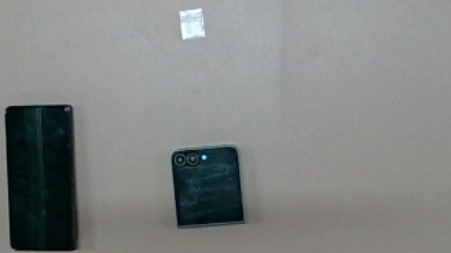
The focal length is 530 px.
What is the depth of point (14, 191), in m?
0.571
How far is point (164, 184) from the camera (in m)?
0.572
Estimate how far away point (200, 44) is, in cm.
55.4
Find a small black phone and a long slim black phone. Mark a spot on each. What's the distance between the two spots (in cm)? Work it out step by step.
Small black phone: pixel (206, 179), depth ≈ 56.5 cm
Long slim black phone: pixel (41, 186), depth ≈ 56.9 cm
Gap in the image plane ≈ 17.6 cm
Depth gap = 56.9 - 56.5 = 0.4 cm
Straight-line distance = sqrt(gap in the image plane^2 + depth gap^2) = sqrt(17.6^2 + 0.4^2) = 17.6 cm
